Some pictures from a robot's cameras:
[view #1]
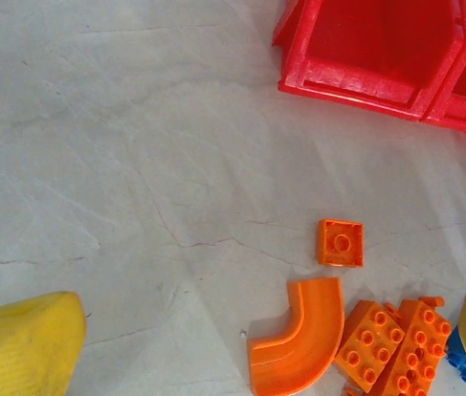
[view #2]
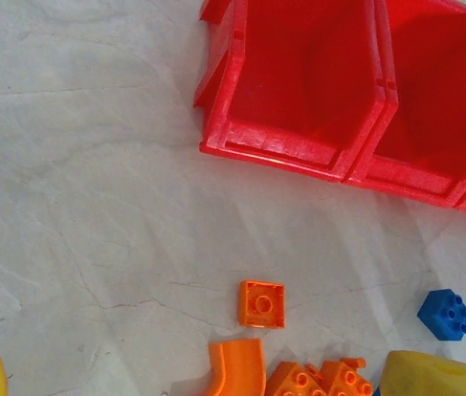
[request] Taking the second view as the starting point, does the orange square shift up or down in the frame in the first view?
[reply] up
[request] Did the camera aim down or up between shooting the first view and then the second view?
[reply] up
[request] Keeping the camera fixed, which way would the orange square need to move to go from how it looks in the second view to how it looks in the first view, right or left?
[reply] right
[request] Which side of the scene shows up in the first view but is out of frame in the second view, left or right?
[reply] left
